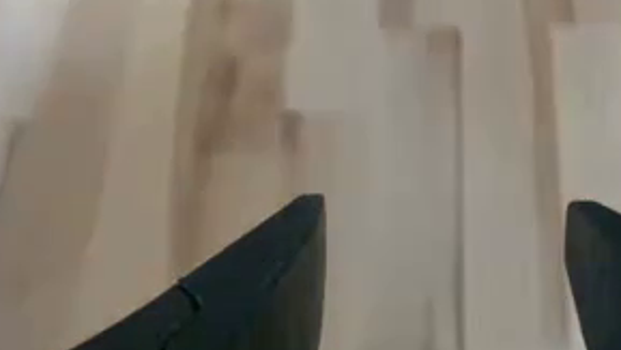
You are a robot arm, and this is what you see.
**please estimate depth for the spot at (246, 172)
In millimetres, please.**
It's roughly 341 millimetres from the lens.

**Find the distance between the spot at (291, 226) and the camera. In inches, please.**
Around 3.7 inches.

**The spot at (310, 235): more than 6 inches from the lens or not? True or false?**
False

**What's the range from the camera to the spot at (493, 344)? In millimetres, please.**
289 millimetres or so.

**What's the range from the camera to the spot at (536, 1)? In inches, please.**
Approximately 13.3 inches.

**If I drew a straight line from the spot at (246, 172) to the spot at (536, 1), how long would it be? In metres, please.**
About 0.168 metres apart.

